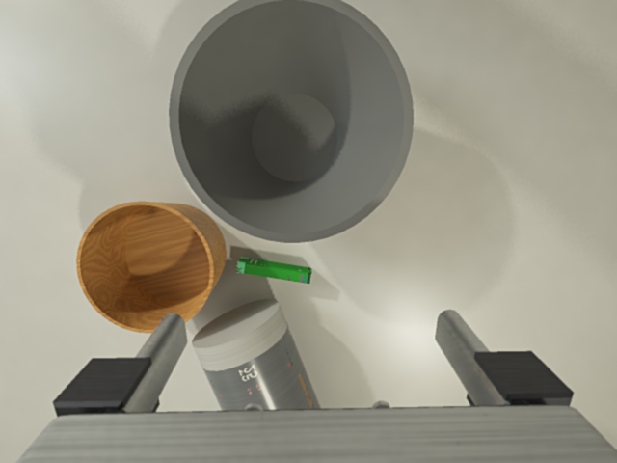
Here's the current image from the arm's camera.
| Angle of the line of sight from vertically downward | 8° |
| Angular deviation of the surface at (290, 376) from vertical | 36° |
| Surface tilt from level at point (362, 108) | 62° |
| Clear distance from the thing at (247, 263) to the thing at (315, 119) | 4.3 centimetres |
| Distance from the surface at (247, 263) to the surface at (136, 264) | 8.0 centimetres |
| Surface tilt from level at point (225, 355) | 7° |
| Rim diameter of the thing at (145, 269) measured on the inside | 7.3 centimetres |
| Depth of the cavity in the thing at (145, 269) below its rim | 4.1 centimetres |
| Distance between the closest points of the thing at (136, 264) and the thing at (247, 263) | 0.9 centimetres |
